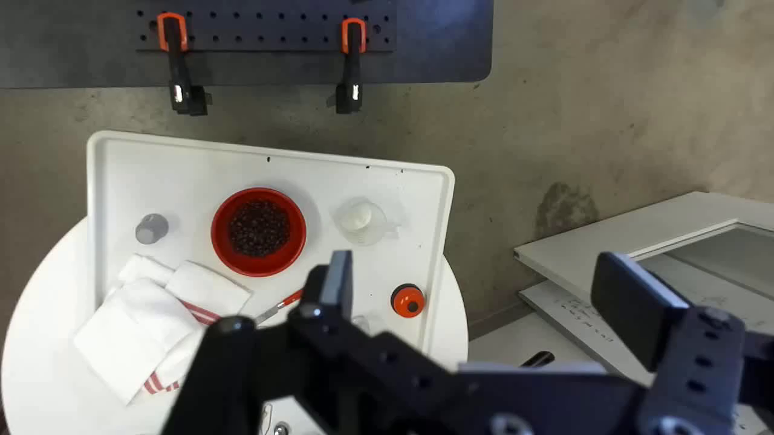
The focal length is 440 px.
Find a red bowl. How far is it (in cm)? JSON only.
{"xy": [259, 266], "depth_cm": 83.2}
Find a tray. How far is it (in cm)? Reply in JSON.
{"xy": [272, 151], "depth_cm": 81.4}
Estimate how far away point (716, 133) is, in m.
1.929
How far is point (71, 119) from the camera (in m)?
1.361
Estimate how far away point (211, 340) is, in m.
0.103
